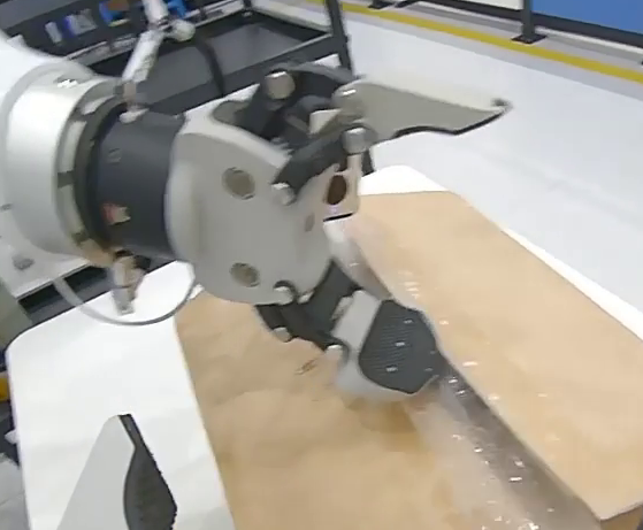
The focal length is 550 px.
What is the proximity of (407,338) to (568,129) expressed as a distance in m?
2.089

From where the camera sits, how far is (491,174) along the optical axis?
191.9 centimetres

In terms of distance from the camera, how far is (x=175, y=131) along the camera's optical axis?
0.230 meters

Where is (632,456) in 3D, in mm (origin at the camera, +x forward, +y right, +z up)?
(215, 134, -85)

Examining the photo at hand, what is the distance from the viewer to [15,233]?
0.248m

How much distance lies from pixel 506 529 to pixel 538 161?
189.1cm

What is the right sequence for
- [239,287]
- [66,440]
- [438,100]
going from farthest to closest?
1. [66,440]
2. [239,287]
3. [438,100]

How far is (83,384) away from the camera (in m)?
0.634

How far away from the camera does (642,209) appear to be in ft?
5.179

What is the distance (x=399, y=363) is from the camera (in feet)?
0.809

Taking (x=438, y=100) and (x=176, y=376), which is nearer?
(x=438, y=100)

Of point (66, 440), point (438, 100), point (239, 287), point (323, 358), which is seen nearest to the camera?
point (438, 100)

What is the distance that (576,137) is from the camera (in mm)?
2002

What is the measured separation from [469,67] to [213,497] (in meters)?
2.616

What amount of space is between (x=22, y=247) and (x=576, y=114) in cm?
226.1

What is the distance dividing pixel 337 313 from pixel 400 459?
0.075 metres

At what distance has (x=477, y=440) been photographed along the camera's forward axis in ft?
0.817

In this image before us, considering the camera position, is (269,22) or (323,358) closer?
(323,358)

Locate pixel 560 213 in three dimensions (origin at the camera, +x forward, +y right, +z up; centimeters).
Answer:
(165.1, 71.9, 15.1)

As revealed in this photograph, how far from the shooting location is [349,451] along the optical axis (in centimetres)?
26.9

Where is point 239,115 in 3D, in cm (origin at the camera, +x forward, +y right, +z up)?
(22.2, -2.9, 5.1)

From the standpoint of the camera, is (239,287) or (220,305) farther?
(220,305)

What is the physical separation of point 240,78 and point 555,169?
51.76 inches
